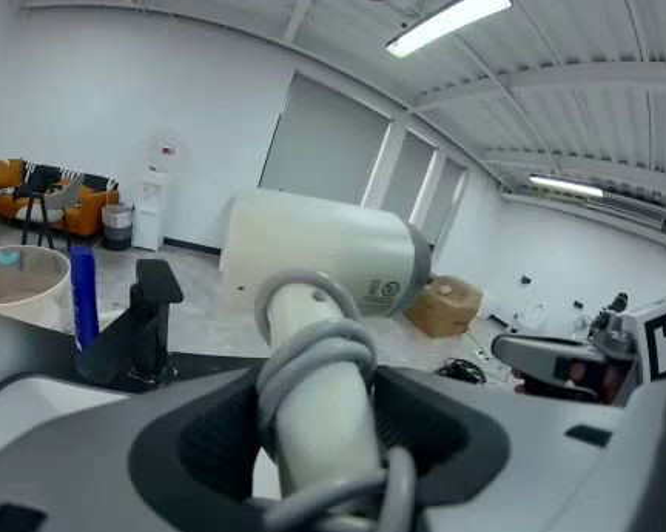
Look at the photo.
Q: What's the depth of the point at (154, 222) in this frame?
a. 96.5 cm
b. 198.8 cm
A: b
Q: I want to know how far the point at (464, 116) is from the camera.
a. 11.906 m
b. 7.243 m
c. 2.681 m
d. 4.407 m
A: c
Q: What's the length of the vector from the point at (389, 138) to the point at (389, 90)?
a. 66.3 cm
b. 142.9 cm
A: a
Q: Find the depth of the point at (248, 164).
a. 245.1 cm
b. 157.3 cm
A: a
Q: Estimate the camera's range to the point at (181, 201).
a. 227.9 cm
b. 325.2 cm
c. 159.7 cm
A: a
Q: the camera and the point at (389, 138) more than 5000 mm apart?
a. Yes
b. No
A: b
